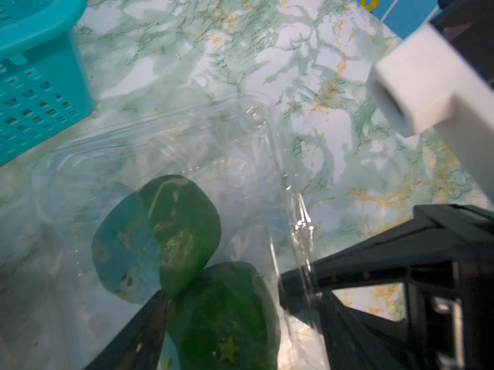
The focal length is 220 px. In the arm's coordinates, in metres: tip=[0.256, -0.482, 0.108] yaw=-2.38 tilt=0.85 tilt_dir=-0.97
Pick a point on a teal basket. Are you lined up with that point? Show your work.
Teal basket: pixel (6, 84)
Spot straight below the gripper: (220, 285)
Error right in the picture ~ -0.137 m
Error up in the picture ~ 0.108 m
Picture right, in the arm's axes = (cos(yaw), sin(yaw)) = (cos(-2.38), sin(-2.38)) = (-0.724, -0.690)
Picture up, in the arm's axes = (-sin(yaw), cos(yaw)) = (0.690, -0.724)
Move = error right * picture right + error up * picture up = -0.137 * (-0.724, -0.690) + 0.108 * (0.690, -0.724) = (0.174, 0.016) m
New position = tip + move = (0.256, -0.482) + (0.174, 0.016) = (0.430, -0.466) m
Length of the move = sqrt(0.174**2 + 0.016**2) = 0.175 m
Lined up (within 0.02 m)? 0.175 >= 0.02, so no
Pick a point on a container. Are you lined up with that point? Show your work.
Container: pixel (220, 143)
Spot straight below the gripper: (220, 285)
Error right in the picture ~ -0.004 m
Error up in the picture ~ 0.124 m
Picture right, in the arm's axes = (cos(yaw), sin(yaw)) = (cos(-2.38), sin(-2.38)) = (-0.724, -0.690)
Picture up, in the arm's axes = (-sin(yaw), cos(yaw)) = (0.690, -0.724)
Move = error right * picture right + error up * picture up = -0.004 * (-0.724, -0.690) + 0.124 * (0.690, -0.724) = (0.088, -0.087) m
New position = tip + move = (0.256, -0.482) + (0.088, -0.087) = (0.344, -0.569) m
Length of the move = sqrt(0.088**2 + (-0.087)**2) = 0.124 m
Lined up (within 0.02 m)? 0.124 >= 0.02, so no
